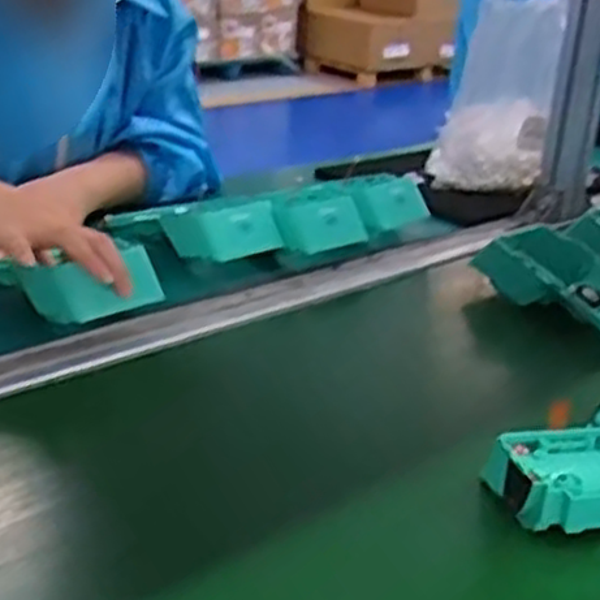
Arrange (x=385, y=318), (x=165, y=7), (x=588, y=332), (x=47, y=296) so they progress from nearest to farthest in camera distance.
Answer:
(x=47, y=296) → (x=588, y=332) → (x=385, y=318) → (x=165, y=7)

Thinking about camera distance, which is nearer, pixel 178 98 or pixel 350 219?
pixel 350 219

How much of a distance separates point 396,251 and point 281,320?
0.538 feet

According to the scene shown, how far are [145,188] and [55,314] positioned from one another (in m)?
0.34

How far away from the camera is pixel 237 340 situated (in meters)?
0.80

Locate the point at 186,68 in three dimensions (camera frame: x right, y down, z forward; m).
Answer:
(-0.127, -0.259, 1.057)

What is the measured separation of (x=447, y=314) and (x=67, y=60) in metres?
0.44

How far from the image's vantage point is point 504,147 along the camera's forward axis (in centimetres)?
111.7

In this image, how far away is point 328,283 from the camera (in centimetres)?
84.2

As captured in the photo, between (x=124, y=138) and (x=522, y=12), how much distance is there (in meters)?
0.47

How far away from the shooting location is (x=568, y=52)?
1.05m

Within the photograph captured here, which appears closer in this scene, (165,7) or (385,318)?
(385,318)

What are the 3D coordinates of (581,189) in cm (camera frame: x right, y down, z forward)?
(33.0, -13.0, 107.8)

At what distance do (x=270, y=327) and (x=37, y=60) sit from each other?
0.34 meters

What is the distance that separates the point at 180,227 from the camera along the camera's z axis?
2.735 feet

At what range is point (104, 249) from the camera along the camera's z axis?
2.205 ft

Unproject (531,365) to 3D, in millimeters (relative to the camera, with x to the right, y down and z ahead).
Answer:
(210, 59, 828)

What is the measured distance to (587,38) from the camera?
1.03 meters

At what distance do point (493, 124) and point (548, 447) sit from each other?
0.67 metres

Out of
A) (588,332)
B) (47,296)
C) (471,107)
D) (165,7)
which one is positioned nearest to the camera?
(47,296)

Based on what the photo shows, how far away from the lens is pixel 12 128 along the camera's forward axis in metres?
0.90

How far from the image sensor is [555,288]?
796mm

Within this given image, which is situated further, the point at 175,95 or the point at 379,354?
the point at 175,95
